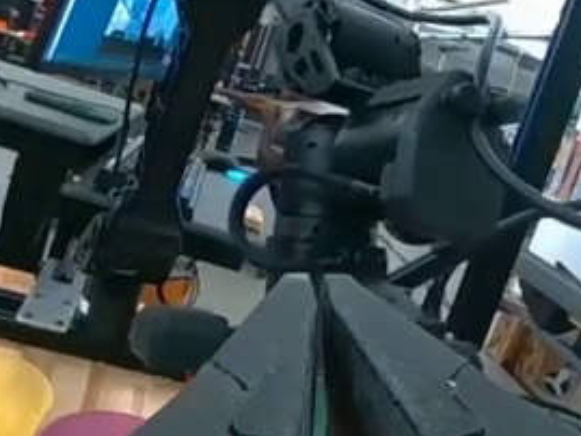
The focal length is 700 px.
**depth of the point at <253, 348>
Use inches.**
3.1in

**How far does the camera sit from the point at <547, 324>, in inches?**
125.0in

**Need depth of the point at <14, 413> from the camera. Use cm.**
55.7cm

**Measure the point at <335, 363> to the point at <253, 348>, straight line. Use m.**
0.016m

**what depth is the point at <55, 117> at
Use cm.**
109.0cm

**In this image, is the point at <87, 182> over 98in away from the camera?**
No

